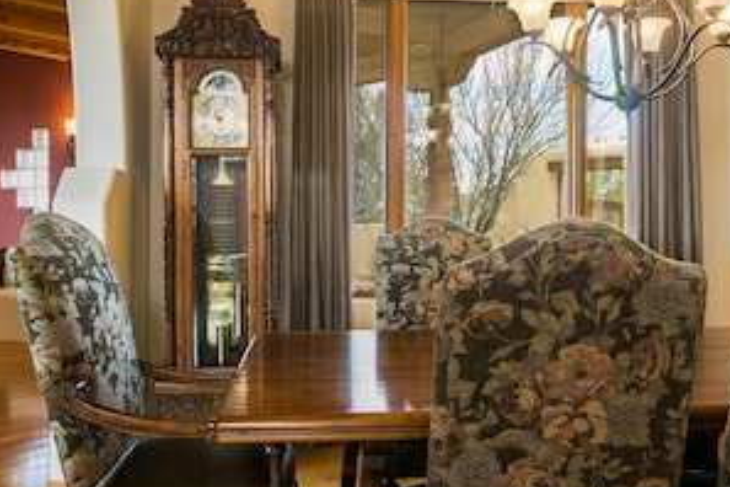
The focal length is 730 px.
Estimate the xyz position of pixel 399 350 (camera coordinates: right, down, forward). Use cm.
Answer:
(11, 32, 222)

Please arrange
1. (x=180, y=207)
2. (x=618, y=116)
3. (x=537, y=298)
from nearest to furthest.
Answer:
(x=537, y=298), (x=180, y=207), (x=618, y=116)

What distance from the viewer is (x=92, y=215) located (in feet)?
9.53

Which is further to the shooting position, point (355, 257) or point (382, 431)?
point (355, 257)

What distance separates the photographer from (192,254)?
3271mm

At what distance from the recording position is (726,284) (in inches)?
151

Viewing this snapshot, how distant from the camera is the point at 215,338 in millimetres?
3370

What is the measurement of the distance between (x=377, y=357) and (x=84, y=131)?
6.02 ft

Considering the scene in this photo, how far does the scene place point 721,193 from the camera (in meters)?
3.85

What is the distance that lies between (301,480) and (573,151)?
218 cm

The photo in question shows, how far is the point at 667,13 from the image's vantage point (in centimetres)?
370

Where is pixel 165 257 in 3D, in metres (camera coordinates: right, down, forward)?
(-0.88, 0.06, 3.23)

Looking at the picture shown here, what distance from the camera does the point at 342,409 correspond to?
1553 mm

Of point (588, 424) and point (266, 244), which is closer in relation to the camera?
point (588, 424)

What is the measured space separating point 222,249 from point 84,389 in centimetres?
164

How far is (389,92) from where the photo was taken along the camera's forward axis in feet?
12.6

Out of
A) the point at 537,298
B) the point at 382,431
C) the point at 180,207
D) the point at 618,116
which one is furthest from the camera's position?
the point at 618,116

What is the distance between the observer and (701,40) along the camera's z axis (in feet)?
12.6

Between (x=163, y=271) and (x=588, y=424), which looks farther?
(x=163, y=271)

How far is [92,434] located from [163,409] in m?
0.83

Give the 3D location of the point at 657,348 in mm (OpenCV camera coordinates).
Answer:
(511, 181, 1273)

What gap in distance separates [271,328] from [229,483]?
59.3 inches

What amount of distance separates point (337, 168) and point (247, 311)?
0.81 m
